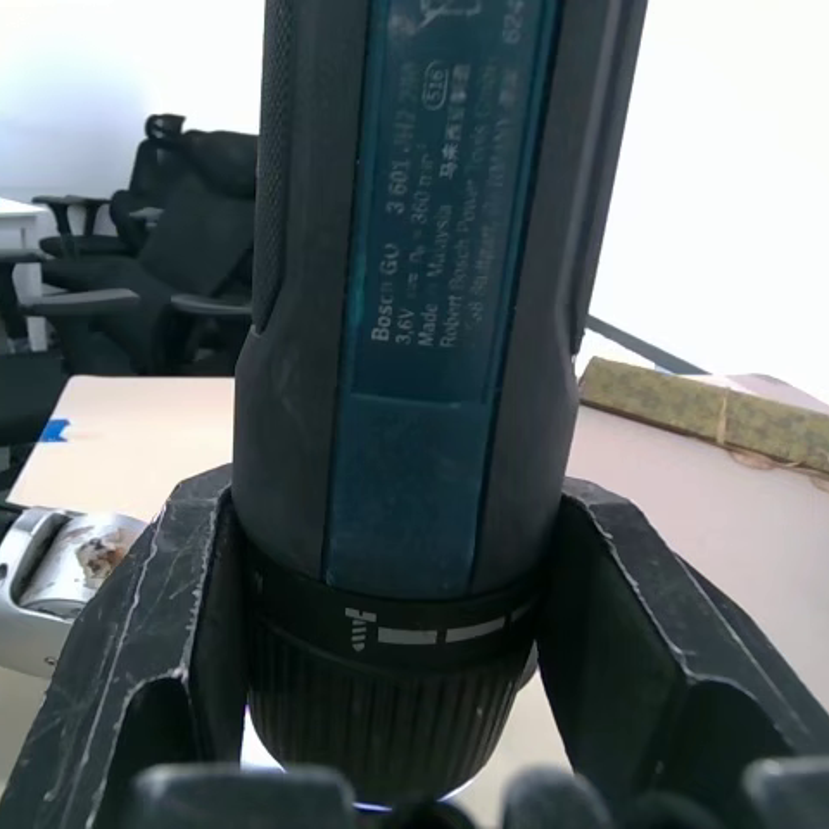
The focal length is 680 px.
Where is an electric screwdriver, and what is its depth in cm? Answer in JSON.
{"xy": [442, 133], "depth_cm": 5.7}
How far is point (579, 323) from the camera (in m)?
0.07
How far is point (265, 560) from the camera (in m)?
0.07
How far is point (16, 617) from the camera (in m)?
0.23
